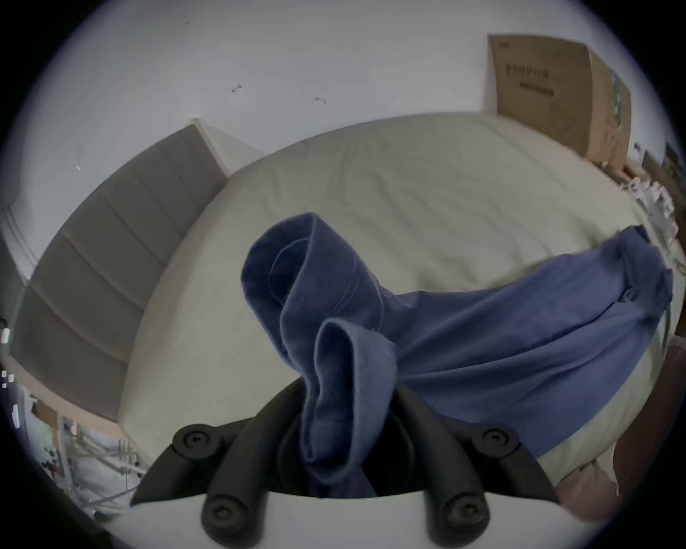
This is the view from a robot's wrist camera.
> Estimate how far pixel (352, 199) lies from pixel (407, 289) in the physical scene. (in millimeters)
204mm
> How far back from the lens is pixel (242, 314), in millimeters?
254mm
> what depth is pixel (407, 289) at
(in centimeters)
20.5cm
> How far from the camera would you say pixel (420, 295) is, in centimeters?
18.3cm
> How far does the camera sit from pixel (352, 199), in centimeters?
33.6cm
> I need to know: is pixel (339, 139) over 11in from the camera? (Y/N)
Y
